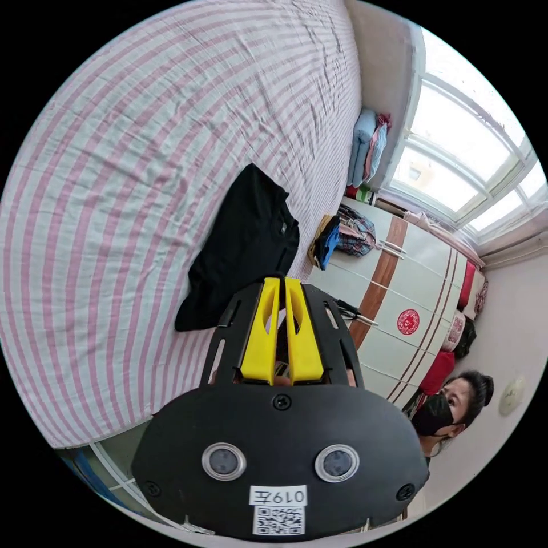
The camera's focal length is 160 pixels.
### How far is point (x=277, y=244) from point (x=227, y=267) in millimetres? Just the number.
230

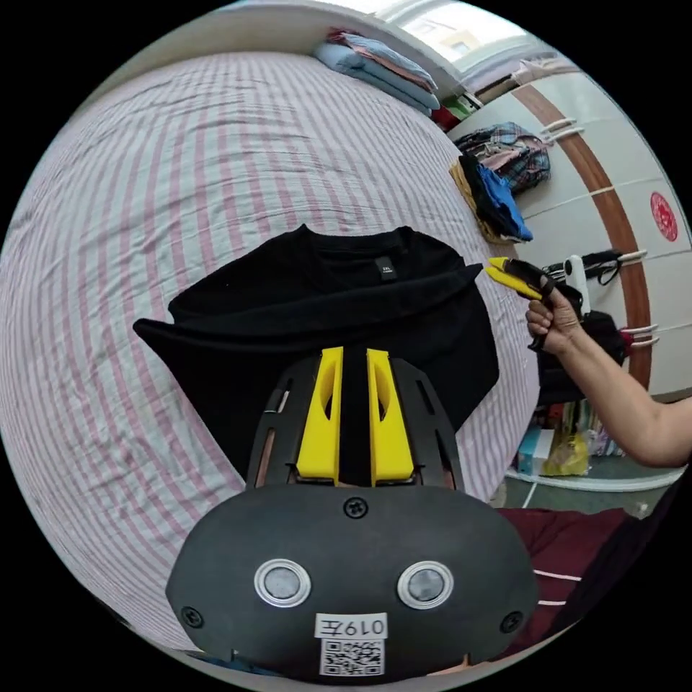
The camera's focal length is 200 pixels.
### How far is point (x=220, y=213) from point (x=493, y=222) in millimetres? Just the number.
680

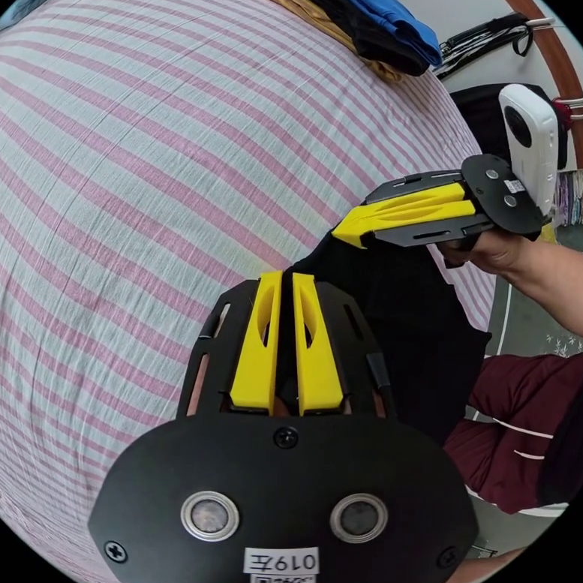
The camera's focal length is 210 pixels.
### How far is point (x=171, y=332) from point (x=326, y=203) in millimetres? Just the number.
199

